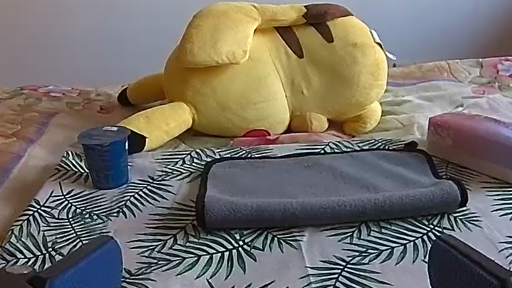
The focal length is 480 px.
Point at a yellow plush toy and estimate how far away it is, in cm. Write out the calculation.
Pixel: (272, 68)
Edge pixels: (247, 2), (256, 129)
Size in the image = sqrt((256 - 247)^2 + (129 - 2)^2) = 127 px
Physical size ≈ 21.6 cm
Distance = focal length * physical size / size in the image = 480 * 21.6 / 127 = 81.6 cm
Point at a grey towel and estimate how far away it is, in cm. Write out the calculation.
Pixel: (357, 187)
Edge pixels: (198, 195), (457, 181)
Size in the image = sqrt((457 - 198)^2 + (195 - 181)^2) = 259 px
Physical size ≈ 28.4 cm
Distance = focal length * physical size / size in the image = 480 * 28.4 / 259 = 52.6 cm
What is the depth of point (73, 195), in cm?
55.2
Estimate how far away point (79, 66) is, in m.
1.799
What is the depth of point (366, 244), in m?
0.454
